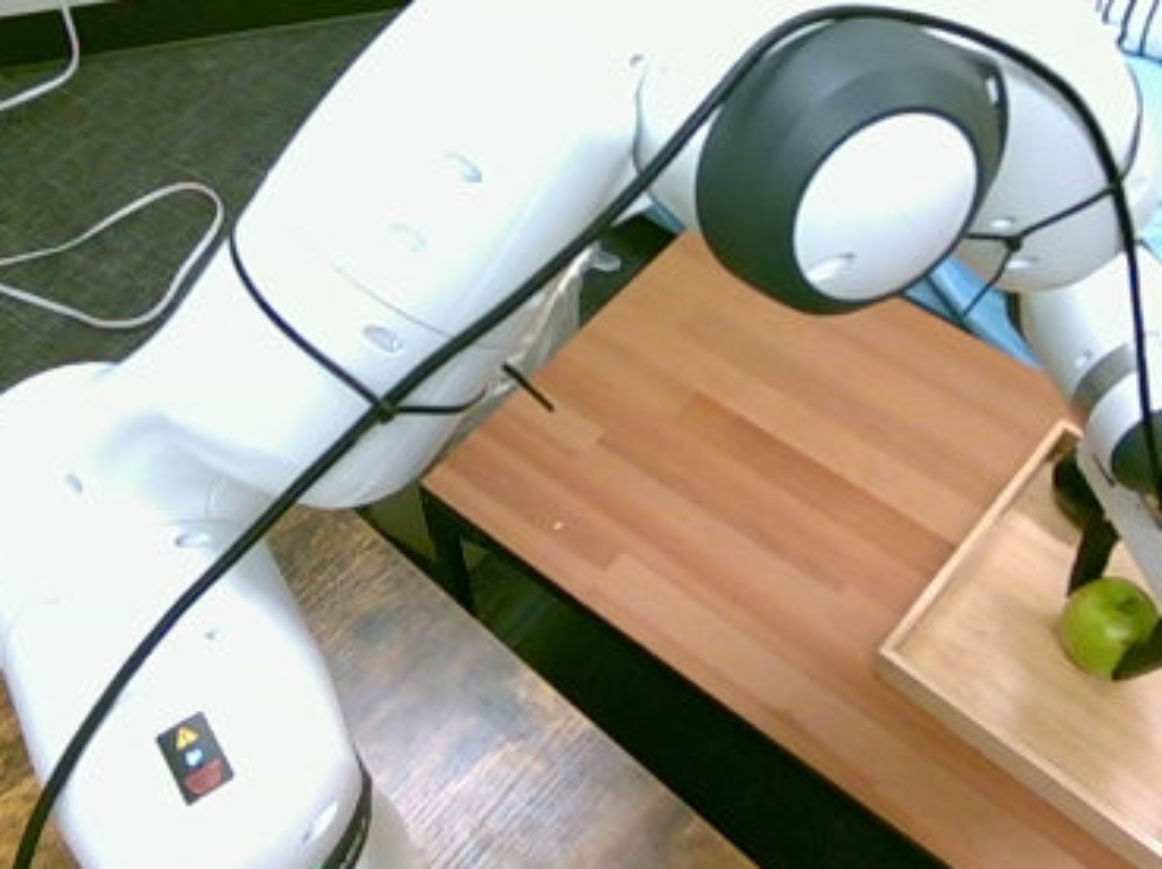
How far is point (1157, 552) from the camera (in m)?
0.84
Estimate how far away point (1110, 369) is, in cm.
71.2
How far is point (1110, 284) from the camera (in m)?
0.74
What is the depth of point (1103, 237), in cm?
53.6
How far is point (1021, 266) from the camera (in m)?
0.55
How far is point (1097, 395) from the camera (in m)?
0.72
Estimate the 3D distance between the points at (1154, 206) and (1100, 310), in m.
0.20
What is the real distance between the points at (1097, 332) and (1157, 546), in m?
0.21
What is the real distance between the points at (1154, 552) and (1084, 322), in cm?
21.6
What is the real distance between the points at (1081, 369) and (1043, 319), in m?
0.04
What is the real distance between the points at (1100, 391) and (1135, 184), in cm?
22.2
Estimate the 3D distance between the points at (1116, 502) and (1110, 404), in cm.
22.0
